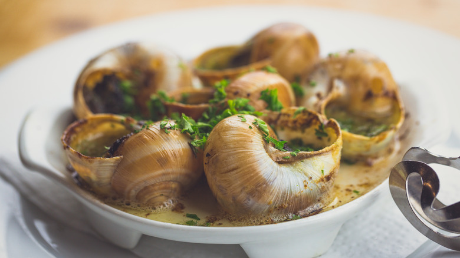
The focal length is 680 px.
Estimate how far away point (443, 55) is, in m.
0.28
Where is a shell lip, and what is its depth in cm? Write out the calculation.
Pixel: (380, 135)
Edge pixels: (321, 112), (404, 120)
Span in pixels = √((404 − 321)² + (120 − 112)²) = 83 px
True span ≈ 2.6 cm
Distance from the camera = focal length × true span ÷ span in pixels = 680 × 2.6 ÷ 83 = 21.3 cm
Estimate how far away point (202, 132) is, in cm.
19.2
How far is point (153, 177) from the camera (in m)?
0.18
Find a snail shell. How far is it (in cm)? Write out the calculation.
Pixel: (132, 159)
Edge pixels: (61, 139), (198, 177)
Span in pixels = √((198 − 61)² + (177 − 139)²) = 142 px
True span ≈ 3.9 cm
Distance from the camera = focal length × true span ÷ span in pixels = 680 × 3.9 ÷ 142 = 18.7 cm
